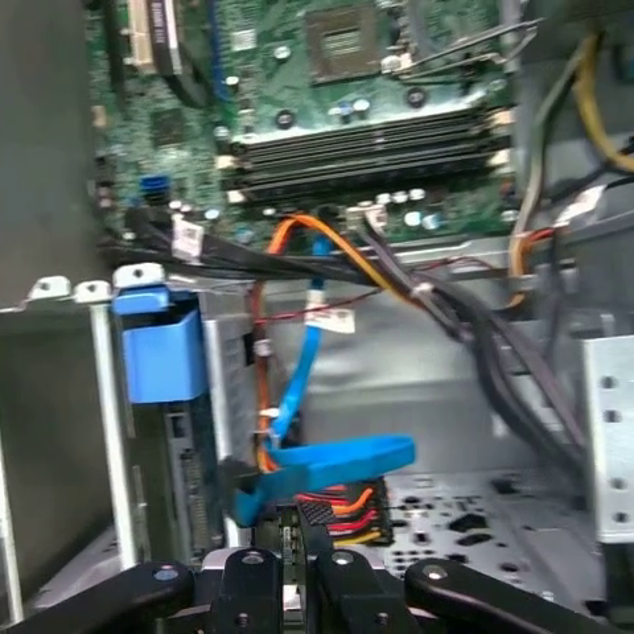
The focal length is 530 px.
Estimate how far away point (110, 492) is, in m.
0.300
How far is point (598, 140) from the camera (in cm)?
25.7
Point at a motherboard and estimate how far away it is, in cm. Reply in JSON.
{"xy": [245, 112], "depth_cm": 31.4}
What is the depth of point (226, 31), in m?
0.315
